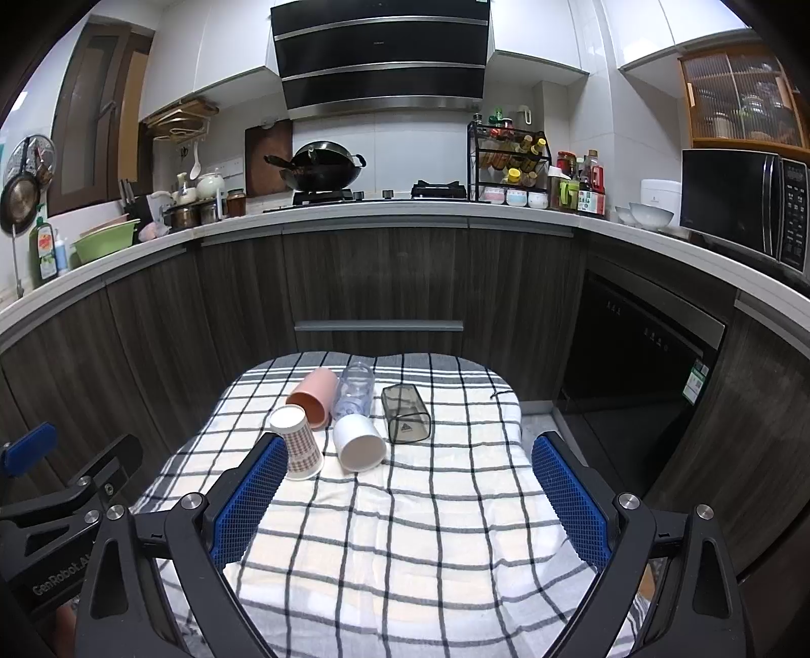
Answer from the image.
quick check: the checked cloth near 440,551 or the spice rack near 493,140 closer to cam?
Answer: Going with the checked cloth.
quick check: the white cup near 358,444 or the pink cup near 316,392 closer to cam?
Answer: Going with the white cup.
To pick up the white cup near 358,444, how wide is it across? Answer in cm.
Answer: Something like 6.2 centimeters.
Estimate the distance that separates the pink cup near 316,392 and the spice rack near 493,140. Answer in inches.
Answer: They're about 48.1 inches apart.
